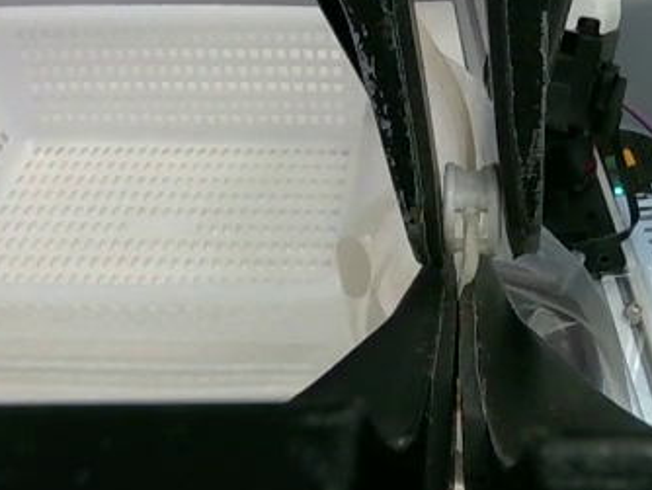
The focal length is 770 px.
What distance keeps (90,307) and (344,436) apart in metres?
0.409

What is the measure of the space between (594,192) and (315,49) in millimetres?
236

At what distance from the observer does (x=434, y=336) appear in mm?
101

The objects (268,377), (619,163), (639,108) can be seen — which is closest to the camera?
(268,377)

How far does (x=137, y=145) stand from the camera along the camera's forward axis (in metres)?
0.645

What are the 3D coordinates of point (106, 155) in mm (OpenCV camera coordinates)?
(-173, -73, 643)

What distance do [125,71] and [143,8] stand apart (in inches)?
2.18

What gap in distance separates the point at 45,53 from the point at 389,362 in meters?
0.590

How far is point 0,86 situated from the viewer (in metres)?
0.630

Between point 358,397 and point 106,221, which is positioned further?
point 106,221

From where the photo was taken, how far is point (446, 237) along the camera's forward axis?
123 mm

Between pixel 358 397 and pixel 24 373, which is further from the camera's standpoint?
pixel 24 373

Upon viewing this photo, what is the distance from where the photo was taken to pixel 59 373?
51.5cm

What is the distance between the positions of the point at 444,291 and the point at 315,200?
0.466 meters

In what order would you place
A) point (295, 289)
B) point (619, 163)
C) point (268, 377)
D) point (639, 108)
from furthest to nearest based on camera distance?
point (639, 108) > point (619, 163) > point (268, 377) > point (295, 289)

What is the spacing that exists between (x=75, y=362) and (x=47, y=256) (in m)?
0.097

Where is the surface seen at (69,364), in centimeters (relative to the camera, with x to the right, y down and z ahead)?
(-15.8, 7.3, 51.8)

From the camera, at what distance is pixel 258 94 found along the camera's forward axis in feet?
2.010

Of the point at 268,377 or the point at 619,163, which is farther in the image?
the point at 619,163

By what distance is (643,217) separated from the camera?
1.746ft

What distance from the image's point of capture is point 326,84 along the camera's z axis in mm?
596

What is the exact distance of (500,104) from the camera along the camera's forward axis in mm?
111

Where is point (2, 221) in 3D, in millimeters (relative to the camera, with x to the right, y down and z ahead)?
(-235, -19, 608)
